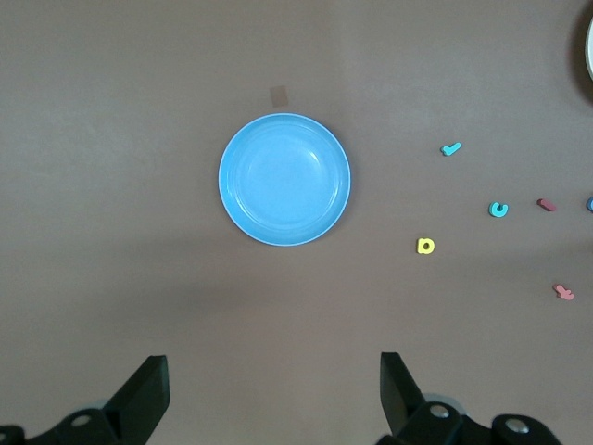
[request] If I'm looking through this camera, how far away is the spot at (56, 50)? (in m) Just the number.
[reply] 0.53
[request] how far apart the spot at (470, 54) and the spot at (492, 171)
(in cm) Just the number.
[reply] 18
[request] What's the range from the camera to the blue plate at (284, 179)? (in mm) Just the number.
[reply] 555
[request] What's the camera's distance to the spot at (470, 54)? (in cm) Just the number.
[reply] 53
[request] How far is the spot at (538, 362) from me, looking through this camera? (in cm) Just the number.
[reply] 60
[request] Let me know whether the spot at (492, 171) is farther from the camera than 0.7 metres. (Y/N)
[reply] N
